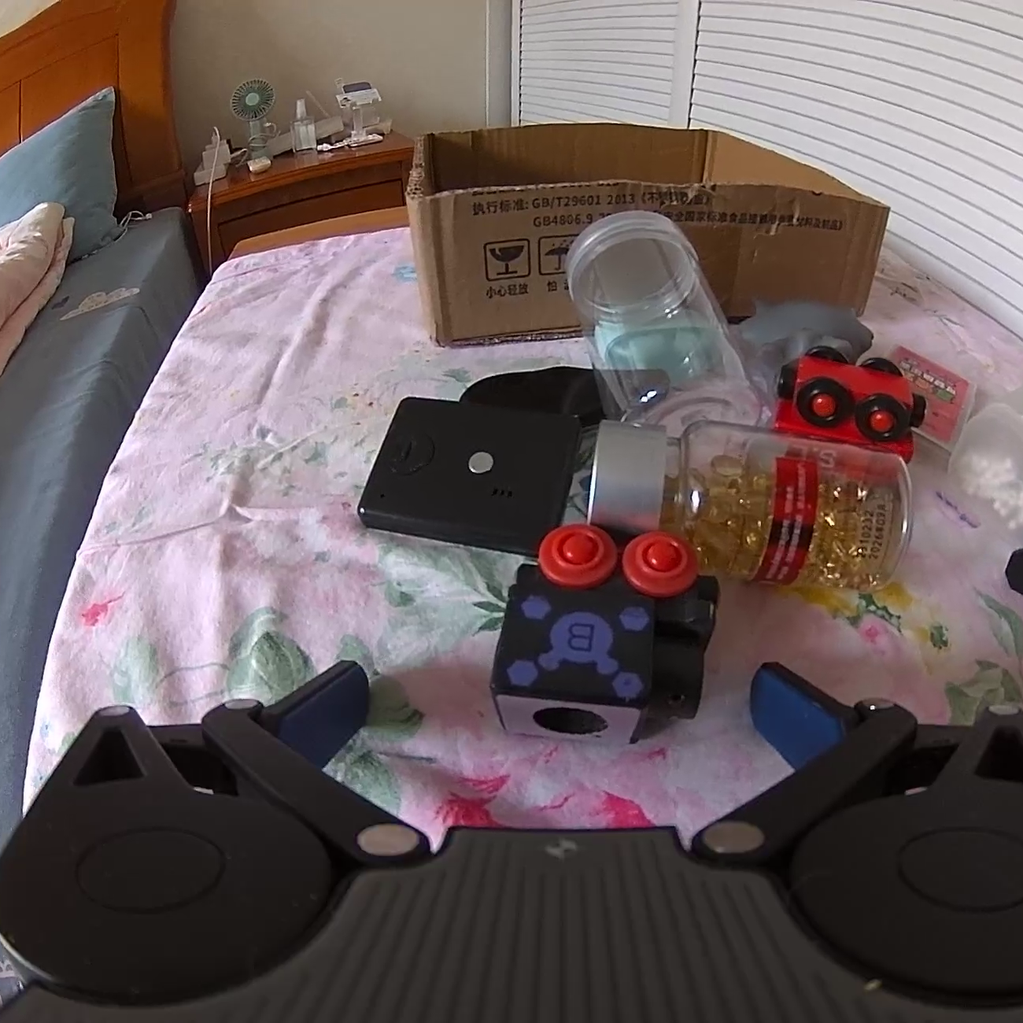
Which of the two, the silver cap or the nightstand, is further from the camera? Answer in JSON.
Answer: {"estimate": "nightstand"}
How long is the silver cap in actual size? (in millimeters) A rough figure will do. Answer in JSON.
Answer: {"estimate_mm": 30}
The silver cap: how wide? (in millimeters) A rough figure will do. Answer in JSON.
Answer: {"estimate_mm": 19}
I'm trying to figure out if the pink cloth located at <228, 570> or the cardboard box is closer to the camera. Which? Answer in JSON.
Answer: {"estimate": "pink cloth"}
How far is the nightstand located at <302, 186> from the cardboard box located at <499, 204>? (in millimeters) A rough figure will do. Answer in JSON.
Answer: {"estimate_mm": 961}
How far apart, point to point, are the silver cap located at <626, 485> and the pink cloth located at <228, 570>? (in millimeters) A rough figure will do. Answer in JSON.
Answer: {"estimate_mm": 135}
